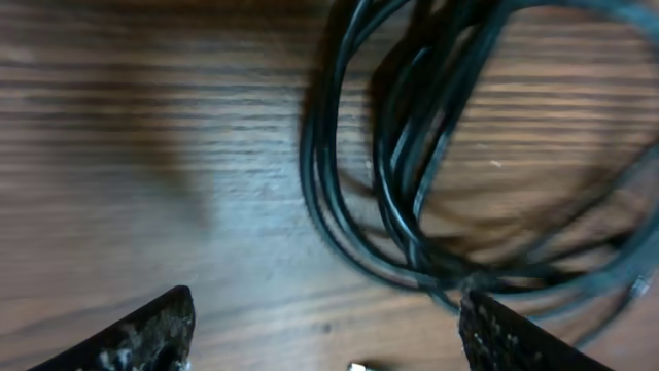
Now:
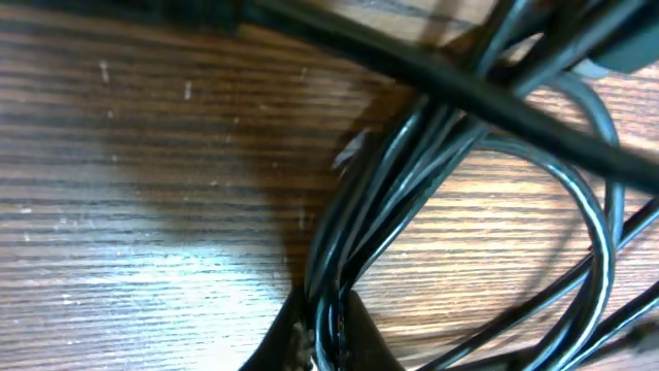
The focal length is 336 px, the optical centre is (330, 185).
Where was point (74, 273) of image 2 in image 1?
[204, 159]
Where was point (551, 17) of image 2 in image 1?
out of view
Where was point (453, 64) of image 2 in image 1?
out of view
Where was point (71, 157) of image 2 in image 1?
[210, 42]
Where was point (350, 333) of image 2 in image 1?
on the gripper
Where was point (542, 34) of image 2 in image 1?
out of view
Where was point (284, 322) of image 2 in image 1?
on the gripper
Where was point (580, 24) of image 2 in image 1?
out of view
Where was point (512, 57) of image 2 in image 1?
out of view
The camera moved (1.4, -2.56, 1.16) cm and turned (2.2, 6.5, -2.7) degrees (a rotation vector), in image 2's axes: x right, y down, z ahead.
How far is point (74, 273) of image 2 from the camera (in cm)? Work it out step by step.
Same point in image 1: (204, 159)
Lens distortion: small
With the camera's turn undone = (204, 159) rotated by (-2.2, -6.5, 2.7) degrees = (160, 164)
Parallax in y = 164 − 273 = -109 px
Pixels from centre = 164 − 185 = -21 px
Depth = (focal length × move down − pixels from centre × move ahead) / parallax = (336 × (-2.56) − (-21) × 1.16) / (-109) = (-860.16 − (-24.36)) / (-109) = -835.8 / (-109) = 7.7 cm
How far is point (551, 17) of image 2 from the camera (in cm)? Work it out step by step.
Same point in image 1: out of view, so can't triangulate
Estimated depth ≈ 6.3 cm
